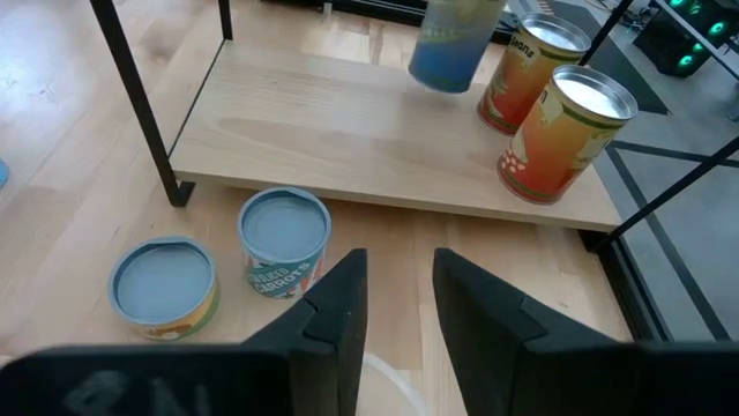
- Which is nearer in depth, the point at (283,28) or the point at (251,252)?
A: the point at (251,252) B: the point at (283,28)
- A: the point at (251,252)
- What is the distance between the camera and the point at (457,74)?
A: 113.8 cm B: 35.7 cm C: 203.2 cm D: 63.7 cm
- B: 35.7 cm
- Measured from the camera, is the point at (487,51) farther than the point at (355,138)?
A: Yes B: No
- A: Yes
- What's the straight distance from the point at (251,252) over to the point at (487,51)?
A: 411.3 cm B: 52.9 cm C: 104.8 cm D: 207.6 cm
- B: 52.9 cm
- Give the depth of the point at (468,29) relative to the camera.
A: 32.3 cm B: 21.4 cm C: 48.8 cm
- A: 32.3 cm
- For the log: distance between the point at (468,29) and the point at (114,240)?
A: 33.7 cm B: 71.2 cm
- A: 33.7 cm
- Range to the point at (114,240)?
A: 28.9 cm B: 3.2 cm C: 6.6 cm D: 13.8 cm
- A: 28.9 cm
